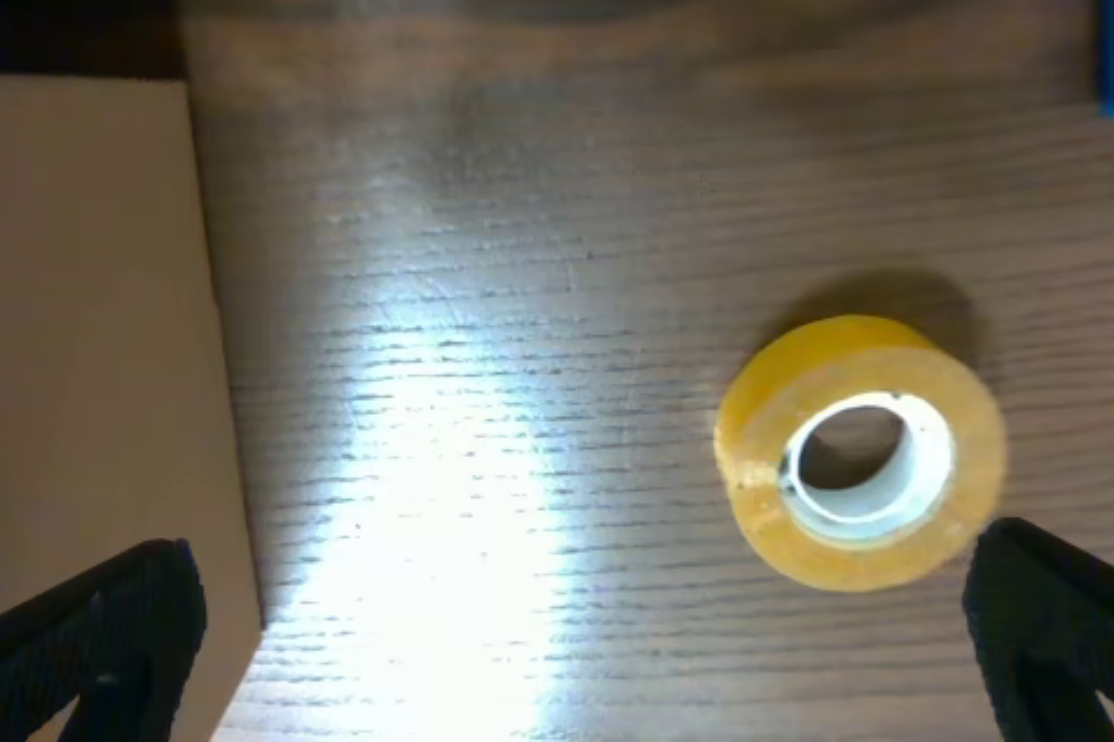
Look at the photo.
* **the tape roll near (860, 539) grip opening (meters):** 0.055
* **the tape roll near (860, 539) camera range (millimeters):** 159
